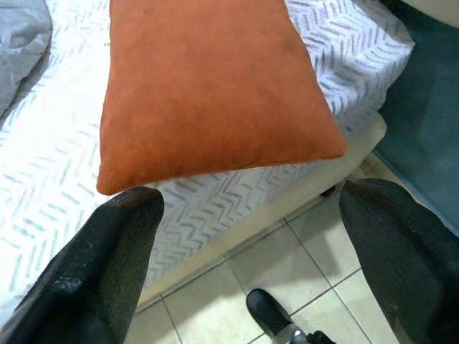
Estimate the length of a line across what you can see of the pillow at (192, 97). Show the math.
Physical size ≈ 21.7 cm
Edge pixels: (105, 97), (323, 97)
Size in pixels = 323 - 105 = 218 px
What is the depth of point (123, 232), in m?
0.068
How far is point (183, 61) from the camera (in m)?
0.274
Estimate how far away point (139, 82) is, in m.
0.271
